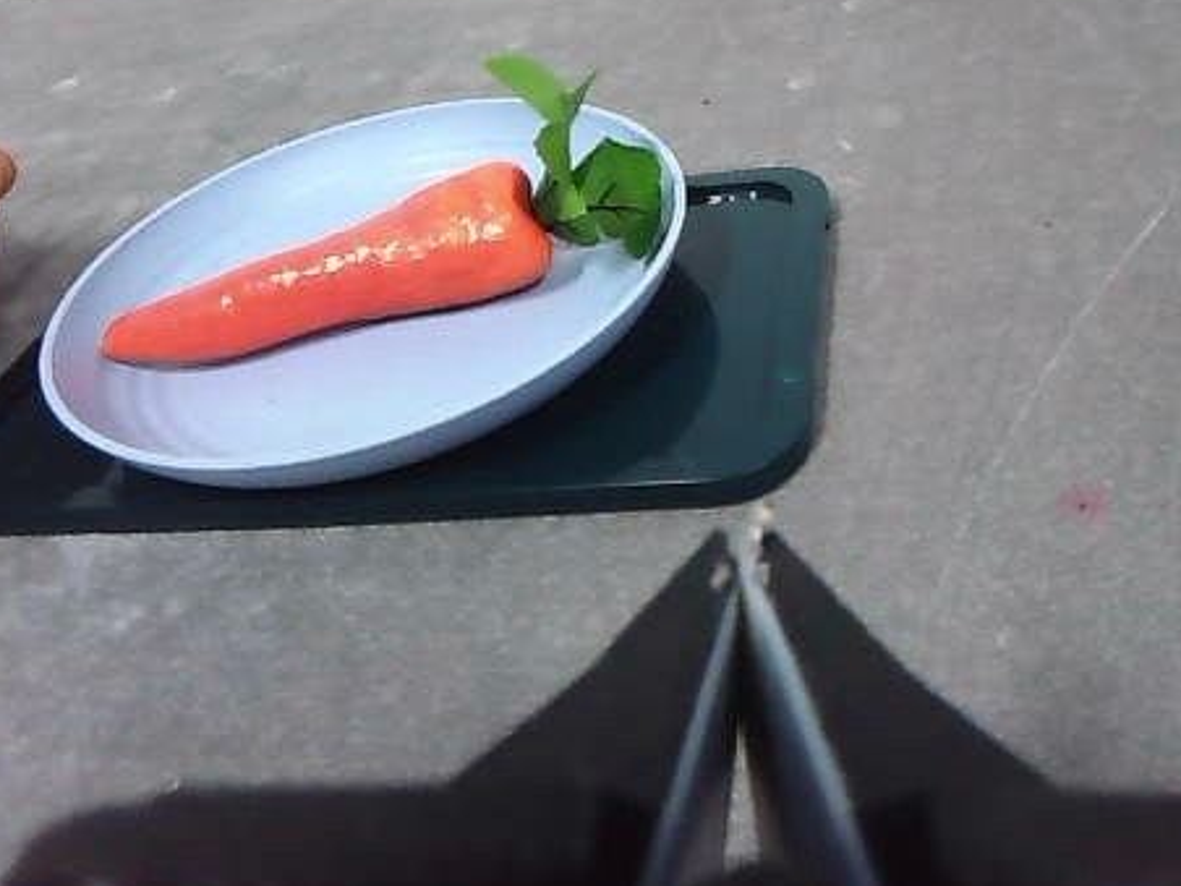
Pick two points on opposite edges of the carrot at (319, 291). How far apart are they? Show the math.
Physical size ≈ 13.1 cm
Edge pixels: (128, 360), (534, 215)
Apparent size = √((534 − 128)² + (360 − 215)²) = 431 px
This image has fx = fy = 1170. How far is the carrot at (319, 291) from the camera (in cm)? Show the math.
Distance from the camera = focal length × physical size / apparent size = 1170 × 13.1 / 431 = 35.6 cm
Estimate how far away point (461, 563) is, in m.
0.297
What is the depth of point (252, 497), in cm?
32.3
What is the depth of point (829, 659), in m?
0.097
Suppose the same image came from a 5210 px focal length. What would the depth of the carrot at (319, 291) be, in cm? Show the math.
Distance from the camera = focal length × physical size / apparent size = 5210 × 13.1 / 431 = 158.4 cm
